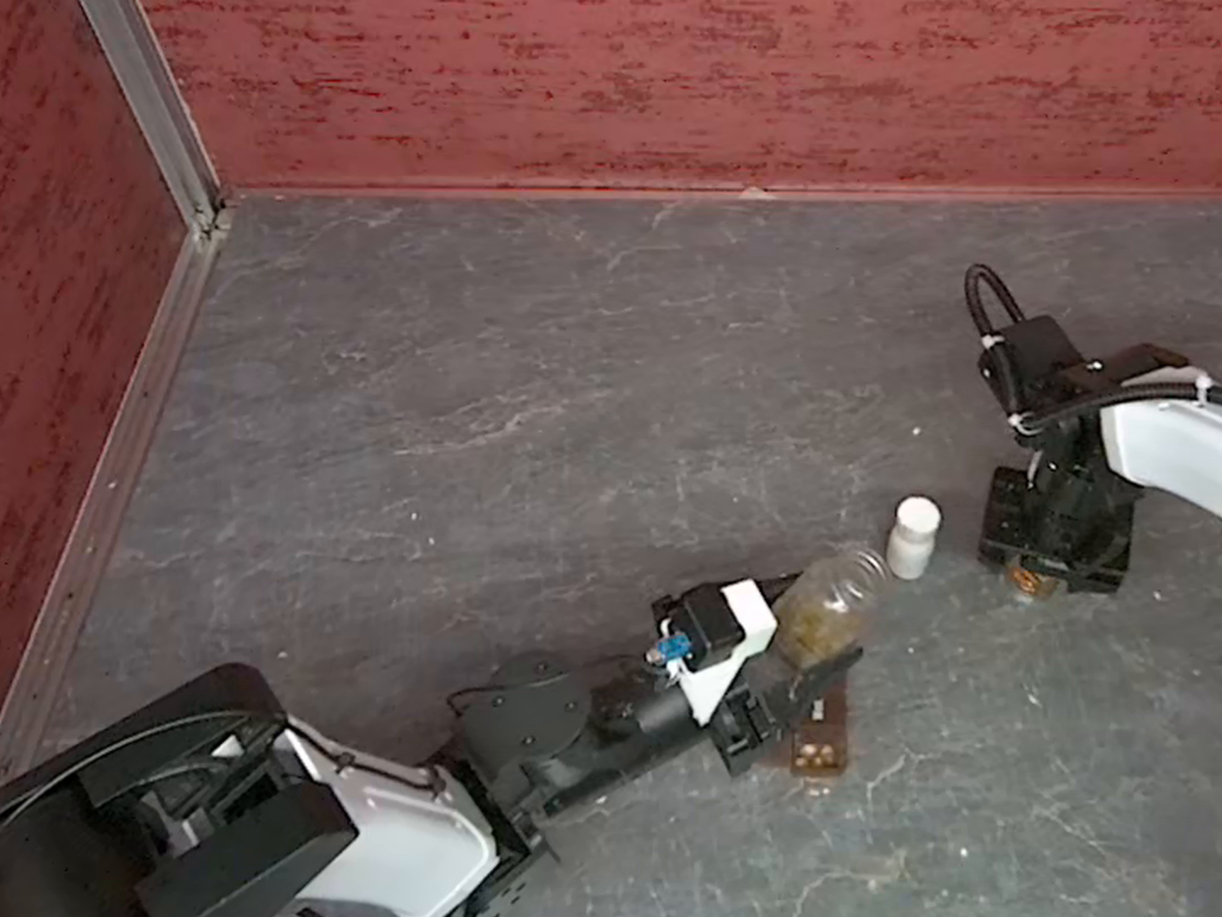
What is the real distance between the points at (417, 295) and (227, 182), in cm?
27.9
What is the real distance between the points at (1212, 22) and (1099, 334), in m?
0.30
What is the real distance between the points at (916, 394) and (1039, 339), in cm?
27.1
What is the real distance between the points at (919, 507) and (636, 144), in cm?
49.1
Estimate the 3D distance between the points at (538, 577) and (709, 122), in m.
0.47
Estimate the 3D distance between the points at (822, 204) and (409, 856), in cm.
79.3
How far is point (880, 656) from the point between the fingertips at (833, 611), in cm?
20.0
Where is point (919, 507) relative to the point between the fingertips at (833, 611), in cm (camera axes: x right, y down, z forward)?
8.1, -3.5, 18.1
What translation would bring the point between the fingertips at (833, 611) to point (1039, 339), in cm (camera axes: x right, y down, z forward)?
14.5, -16.6, 7.0
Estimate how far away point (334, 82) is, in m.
1.17
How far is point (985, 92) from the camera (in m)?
1.16
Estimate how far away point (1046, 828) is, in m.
0.86
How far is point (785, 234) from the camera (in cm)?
121.9
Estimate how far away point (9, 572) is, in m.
0.97
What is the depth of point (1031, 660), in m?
0.93
